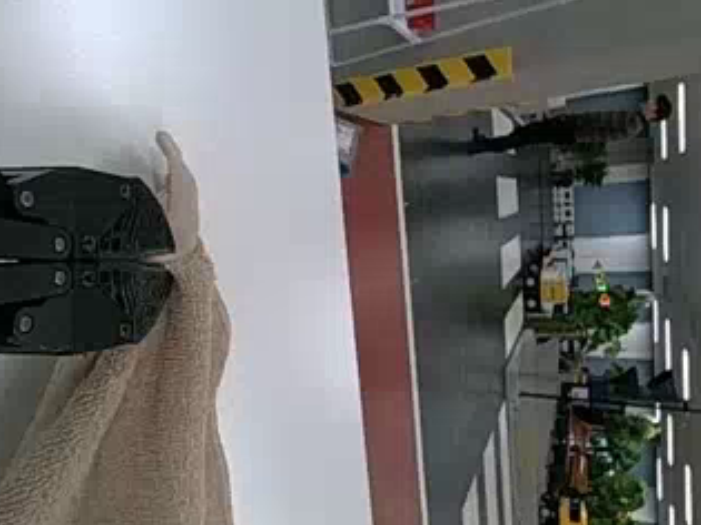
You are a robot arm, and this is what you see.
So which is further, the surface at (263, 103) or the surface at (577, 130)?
The surface at (577, 130)
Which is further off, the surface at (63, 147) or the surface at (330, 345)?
The surface at (330, 345)
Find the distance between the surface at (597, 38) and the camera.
167 centimeters
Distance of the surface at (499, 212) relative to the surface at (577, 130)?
184 centimeters
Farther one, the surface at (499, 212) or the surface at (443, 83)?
The surface at (499, 212)
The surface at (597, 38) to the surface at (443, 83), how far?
55 centimeters
